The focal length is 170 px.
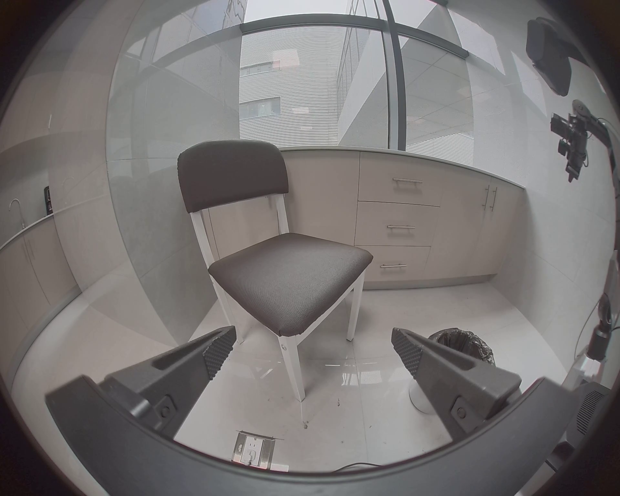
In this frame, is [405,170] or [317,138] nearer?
[405,170]

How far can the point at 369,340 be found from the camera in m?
0.67

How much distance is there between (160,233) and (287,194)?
565mm

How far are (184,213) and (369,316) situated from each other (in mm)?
1041

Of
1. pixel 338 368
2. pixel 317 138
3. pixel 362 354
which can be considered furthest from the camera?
pixel 317 138

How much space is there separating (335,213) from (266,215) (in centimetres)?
33.3

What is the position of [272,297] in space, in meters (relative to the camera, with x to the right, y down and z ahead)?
(-0.073, 0.100, 0.316)

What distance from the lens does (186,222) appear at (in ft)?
2.18

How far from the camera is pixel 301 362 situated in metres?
0.59

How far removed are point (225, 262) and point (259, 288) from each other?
0.599ft

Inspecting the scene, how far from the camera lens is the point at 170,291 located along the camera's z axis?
1.844 feet

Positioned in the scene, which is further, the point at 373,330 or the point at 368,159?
the point at 373,330

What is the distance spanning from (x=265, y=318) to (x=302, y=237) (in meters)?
0.38

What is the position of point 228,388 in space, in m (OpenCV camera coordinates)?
(-0.299, 0.526, 0.462)

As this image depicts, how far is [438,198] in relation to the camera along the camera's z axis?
0.69 meters

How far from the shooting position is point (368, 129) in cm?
97.8

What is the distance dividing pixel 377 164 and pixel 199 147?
67.8cm

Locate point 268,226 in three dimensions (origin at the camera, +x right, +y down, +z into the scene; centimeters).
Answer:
(-20.5, -10.1, 81.3)

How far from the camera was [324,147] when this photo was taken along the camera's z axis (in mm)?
646

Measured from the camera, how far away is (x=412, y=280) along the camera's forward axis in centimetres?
91.2

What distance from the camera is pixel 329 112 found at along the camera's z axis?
0.97 meters

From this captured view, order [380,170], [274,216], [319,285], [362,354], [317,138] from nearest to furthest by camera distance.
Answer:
[319,285], [362,354], [380,170], [274,216], [317,138]
